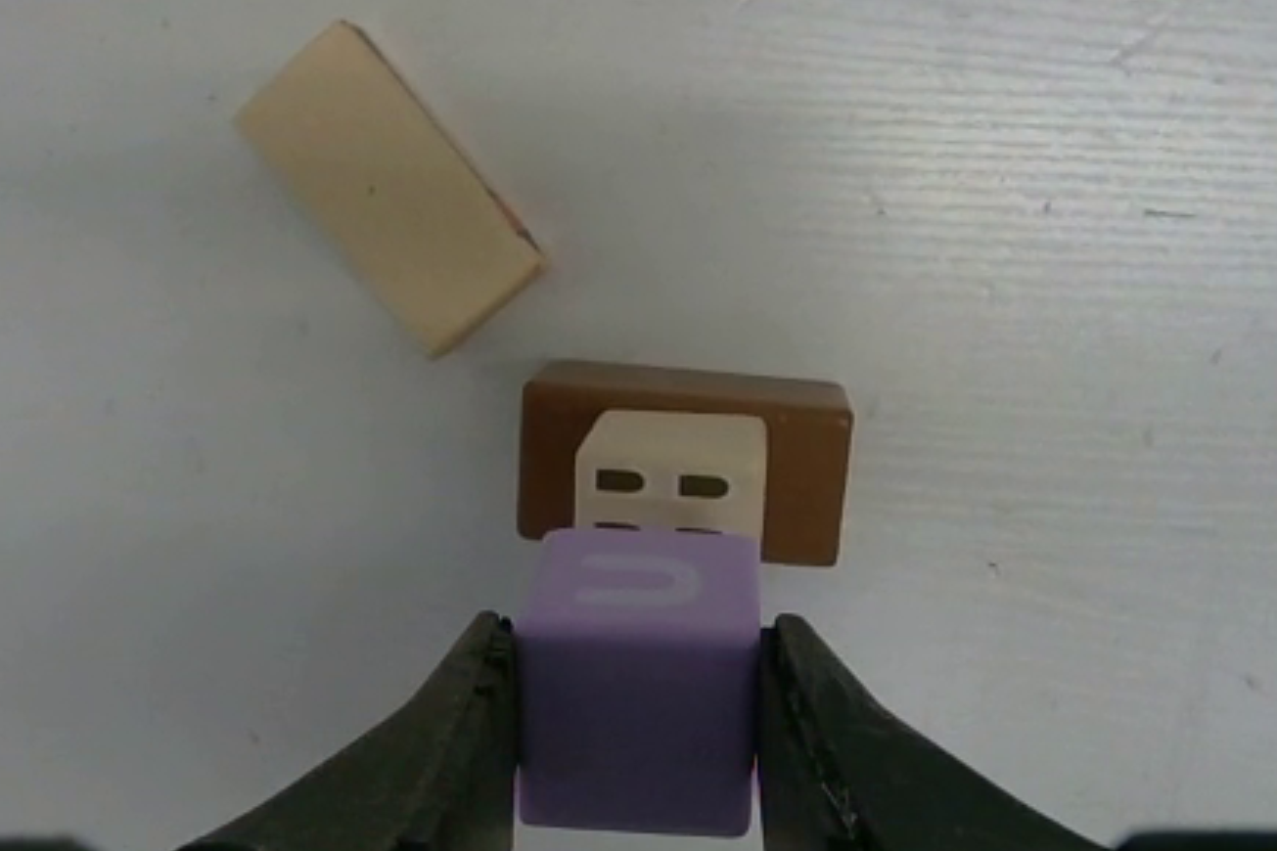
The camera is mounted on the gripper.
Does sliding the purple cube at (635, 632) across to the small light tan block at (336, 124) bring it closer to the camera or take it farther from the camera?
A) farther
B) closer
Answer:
A
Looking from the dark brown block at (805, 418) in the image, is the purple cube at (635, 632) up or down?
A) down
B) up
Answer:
A
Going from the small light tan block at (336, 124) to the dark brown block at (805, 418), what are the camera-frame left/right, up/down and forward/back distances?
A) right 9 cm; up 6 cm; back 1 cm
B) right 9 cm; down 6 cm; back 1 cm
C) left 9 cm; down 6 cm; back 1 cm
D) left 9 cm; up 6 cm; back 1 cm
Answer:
B
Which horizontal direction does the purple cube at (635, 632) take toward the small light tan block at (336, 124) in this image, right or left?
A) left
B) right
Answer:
A
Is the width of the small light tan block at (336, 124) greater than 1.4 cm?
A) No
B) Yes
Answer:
B
